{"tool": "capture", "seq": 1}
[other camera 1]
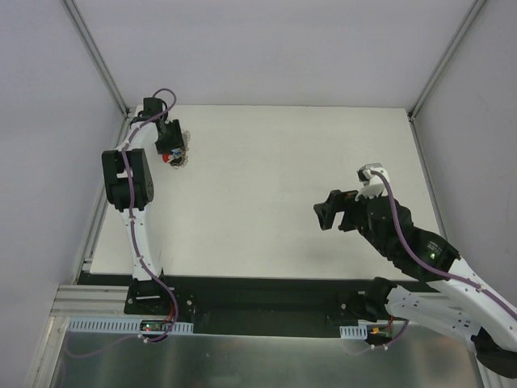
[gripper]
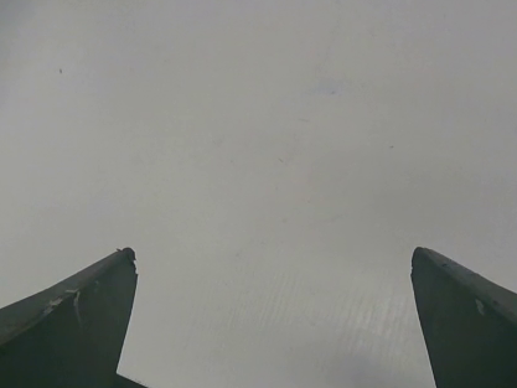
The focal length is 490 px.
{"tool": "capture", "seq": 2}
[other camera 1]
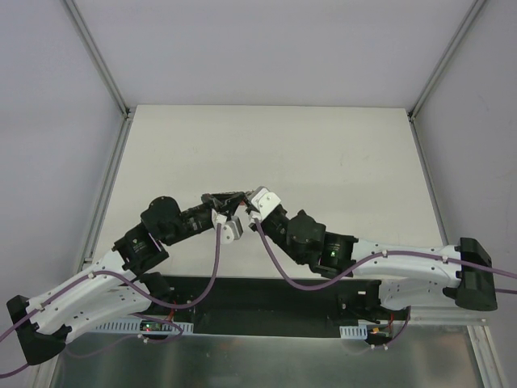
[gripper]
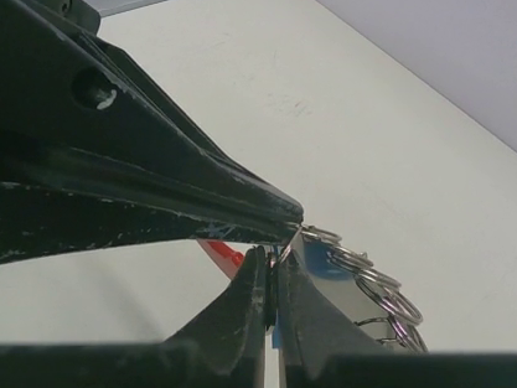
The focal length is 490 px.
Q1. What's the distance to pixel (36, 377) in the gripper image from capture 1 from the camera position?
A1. 9.0 centimeters

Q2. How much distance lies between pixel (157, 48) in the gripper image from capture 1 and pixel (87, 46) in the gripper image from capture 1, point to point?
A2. 9.3 centimeters

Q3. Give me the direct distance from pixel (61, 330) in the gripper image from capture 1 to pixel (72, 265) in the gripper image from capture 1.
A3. 40.1 centimeters

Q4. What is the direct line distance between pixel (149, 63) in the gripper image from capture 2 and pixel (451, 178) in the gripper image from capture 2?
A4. 41.3 centimeters

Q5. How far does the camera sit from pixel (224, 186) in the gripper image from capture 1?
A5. 44.9 centimeters

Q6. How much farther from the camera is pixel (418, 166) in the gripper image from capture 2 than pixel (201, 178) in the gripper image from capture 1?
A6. 15.2 centimeters

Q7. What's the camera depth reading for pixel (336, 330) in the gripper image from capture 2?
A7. 8.4 centimeters

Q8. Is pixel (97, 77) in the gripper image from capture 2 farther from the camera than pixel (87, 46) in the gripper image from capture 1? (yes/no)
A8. no

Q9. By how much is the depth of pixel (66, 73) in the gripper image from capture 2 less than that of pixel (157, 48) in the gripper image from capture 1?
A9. 43.6 centimeters

